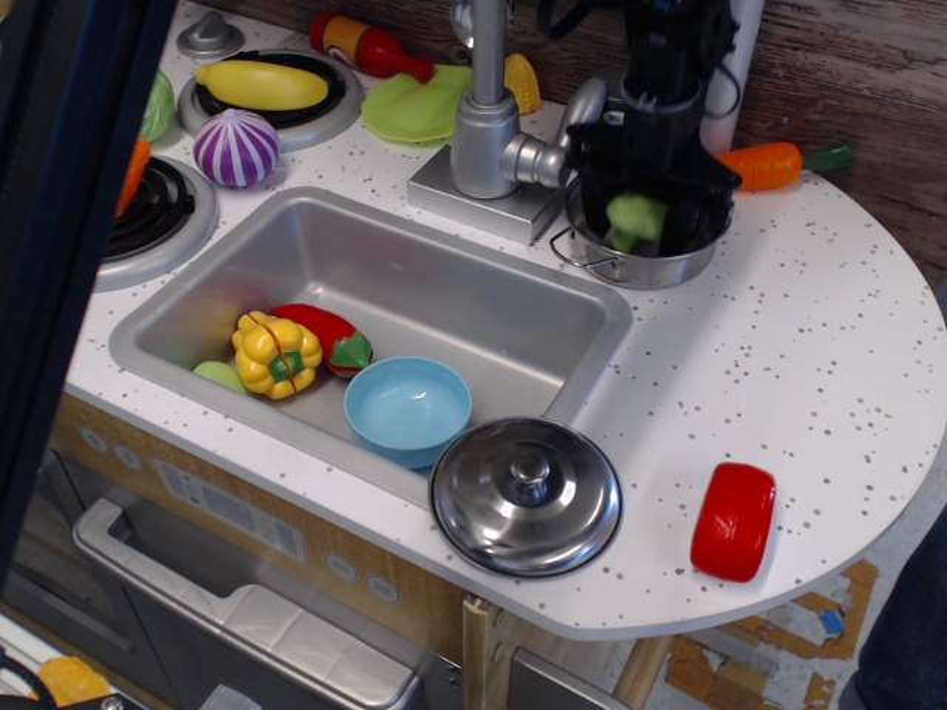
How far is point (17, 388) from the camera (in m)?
0.167
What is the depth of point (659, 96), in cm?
45.1
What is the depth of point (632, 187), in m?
0.515
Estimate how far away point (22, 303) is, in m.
0.161
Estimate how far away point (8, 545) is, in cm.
18.1
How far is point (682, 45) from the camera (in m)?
0.422
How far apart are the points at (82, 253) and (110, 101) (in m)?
0.029
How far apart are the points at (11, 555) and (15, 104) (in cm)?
9.0
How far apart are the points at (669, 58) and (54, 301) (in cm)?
34.2
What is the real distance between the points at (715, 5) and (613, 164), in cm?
12.8
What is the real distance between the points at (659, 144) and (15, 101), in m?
0.370
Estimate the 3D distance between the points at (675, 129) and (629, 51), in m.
0.046
